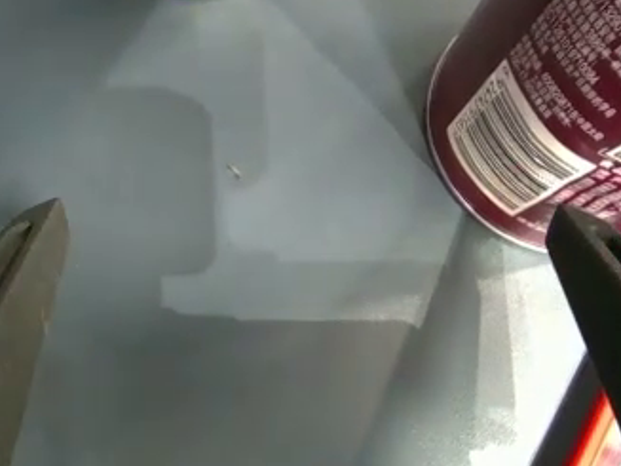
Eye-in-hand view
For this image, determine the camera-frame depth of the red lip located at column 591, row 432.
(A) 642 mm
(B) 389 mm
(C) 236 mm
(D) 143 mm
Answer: D
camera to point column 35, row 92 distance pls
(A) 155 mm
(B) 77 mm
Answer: A
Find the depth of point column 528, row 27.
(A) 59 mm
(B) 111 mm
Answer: B
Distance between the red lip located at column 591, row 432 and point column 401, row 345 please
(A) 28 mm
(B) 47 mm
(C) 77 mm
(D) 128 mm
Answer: B
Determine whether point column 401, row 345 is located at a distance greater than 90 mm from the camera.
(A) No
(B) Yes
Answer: B
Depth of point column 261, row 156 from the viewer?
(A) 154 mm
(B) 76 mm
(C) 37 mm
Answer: A
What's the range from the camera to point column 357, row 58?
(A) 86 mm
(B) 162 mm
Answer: B
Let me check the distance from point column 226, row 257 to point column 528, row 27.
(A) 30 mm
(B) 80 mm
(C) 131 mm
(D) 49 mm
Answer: B
